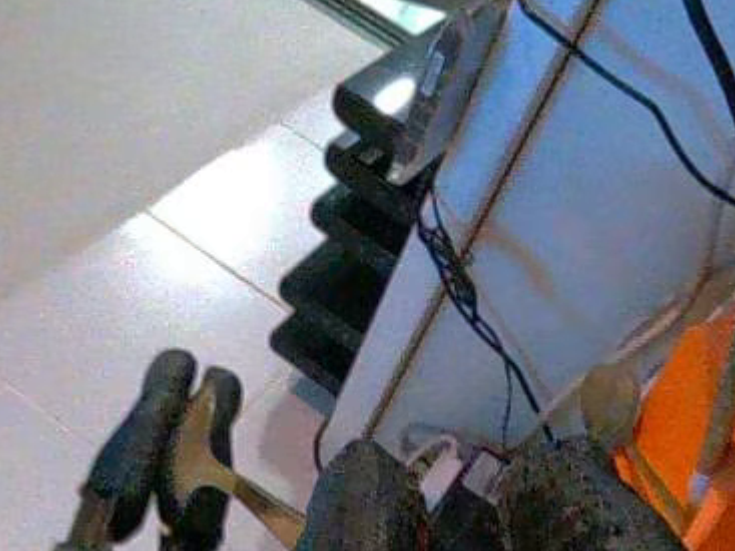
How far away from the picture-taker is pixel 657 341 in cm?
53.2

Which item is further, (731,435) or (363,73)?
(363,73)

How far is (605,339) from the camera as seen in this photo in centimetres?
57.2

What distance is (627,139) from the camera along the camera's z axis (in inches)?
18.32

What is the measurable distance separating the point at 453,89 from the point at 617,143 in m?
0.104

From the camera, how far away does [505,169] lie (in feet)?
1.725

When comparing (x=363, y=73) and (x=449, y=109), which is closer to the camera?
(x=449, y=109)

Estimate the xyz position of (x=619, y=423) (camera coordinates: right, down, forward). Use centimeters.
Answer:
(13.6, 8.0, 41.6)

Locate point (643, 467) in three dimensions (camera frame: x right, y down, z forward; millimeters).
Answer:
(141, 98, 391)

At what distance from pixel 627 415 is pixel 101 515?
0.947 ft

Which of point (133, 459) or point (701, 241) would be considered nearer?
point (133, 459)

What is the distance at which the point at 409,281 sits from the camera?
0.634 metres

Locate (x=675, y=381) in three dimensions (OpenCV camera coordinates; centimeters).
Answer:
(15.8, 5.4, 39.5)

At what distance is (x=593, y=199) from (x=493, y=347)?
0.591ft

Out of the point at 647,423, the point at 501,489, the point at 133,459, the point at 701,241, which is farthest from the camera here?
the point at 701,241

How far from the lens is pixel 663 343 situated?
20.80 inches

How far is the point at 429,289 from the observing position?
62.6 cm

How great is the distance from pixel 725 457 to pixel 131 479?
0.186 metres

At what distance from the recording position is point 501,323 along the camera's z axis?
24.70 inches

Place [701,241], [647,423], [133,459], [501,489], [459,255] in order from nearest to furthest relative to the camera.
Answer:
1. [501,489]
2. [133,459]
3. [647,423]
4. [701,241]
5. [459,255]

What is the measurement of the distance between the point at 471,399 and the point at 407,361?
0.221ft

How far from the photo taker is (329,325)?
0.909m
